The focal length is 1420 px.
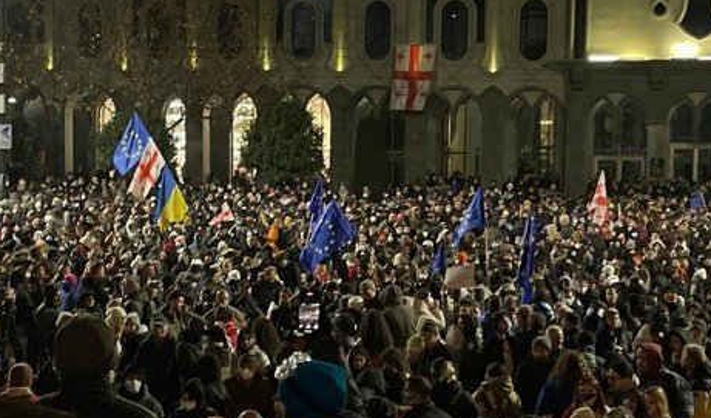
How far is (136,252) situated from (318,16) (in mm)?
31613

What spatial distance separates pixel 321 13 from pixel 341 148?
16.4 ft

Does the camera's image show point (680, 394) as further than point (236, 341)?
No

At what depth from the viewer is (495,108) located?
50.7 m

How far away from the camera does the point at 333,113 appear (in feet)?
170

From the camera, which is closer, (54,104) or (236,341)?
(236,341)

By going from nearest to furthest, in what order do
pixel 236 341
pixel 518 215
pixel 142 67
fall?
pixel 236 341 → pixel 518 215 → pixel 142 67

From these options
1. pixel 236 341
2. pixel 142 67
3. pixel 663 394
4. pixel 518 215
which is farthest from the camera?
pixel 142 67

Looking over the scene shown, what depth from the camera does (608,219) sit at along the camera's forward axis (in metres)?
26.4

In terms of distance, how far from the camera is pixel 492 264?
2104cm

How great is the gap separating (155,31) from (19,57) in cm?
519

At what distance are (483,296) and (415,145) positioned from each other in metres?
33.2

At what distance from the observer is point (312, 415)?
14.9ft

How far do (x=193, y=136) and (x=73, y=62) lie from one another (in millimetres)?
5102

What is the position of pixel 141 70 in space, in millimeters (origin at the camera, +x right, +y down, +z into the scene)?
(-7265, -4702, 47946)

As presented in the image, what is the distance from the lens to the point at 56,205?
29.4 meters

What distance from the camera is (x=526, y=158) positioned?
169 ft

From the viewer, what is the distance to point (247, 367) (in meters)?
10.1

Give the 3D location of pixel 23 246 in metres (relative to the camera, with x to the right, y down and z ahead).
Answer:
(-5.17, 0.58, 21.94)

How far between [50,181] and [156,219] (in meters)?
24.6

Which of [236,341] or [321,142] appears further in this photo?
[321,142]

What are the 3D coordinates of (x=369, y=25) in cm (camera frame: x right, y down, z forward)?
(50, -663, 5148)

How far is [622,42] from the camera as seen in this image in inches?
1930
